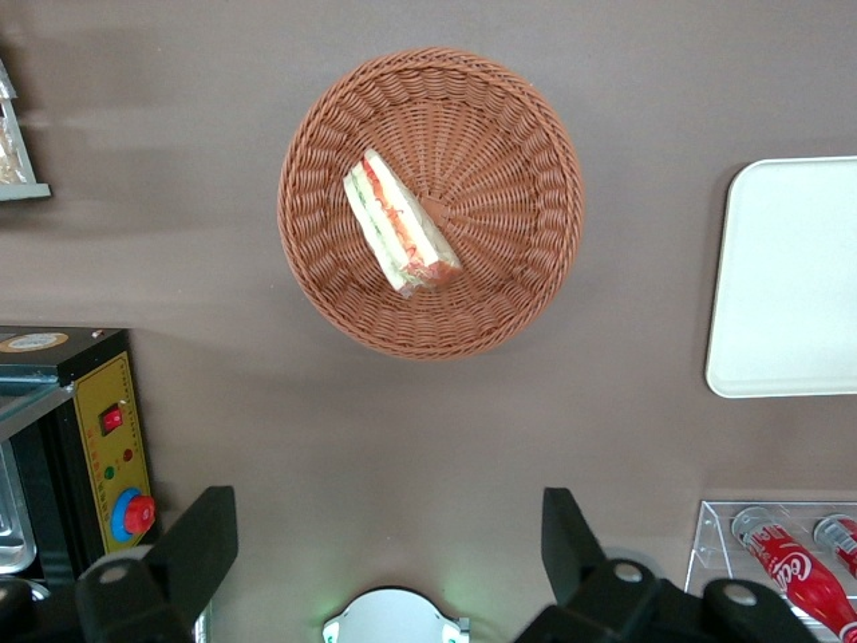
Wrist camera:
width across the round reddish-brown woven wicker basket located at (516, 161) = 29.1 centimeters
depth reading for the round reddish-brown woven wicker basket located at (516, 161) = 52.1 centimeters
